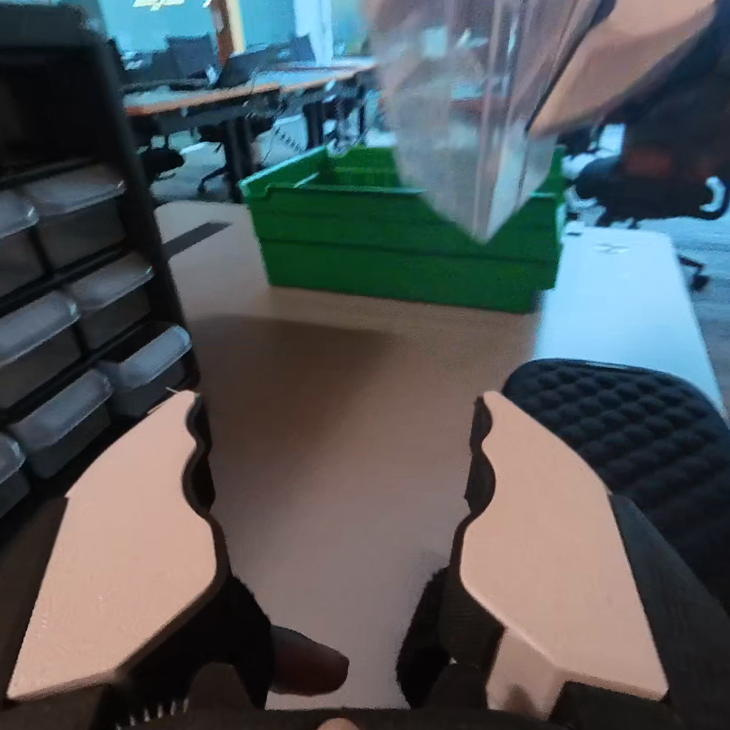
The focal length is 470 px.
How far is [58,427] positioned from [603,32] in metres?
0.27

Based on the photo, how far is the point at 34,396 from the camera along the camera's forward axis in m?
0.23

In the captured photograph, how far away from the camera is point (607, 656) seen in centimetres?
5.9

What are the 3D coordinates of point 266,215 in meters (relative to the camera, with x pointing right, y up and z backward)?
(-0.099, 0.136, -0.467)

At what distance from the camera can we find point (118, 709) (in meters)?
0.05

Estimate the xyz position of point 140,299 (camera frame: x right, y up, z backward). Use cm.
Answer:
(-14.4, 3.7, -29.5)

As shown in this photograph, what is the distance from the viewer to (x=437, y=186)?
0.546 ft

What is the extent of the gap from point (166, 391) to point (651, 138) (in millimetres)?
314

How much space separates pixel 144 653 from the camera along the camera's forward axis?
56 millimetres

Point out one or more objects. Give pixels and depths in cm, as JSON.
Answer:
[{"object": "black cabinet", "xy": [141, 208], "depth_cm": 27.5}, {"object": "grey table", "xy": [328, 370], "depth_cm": 36.6}]

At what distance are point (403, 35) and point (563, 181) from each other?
431mm

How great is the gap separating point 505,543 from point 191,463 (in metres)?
0.06

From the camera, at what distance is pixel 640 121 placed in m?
0.25

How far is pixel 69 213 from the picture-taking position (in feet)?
0.80

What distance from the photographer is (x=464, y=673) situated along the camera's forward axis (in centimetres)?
5.6
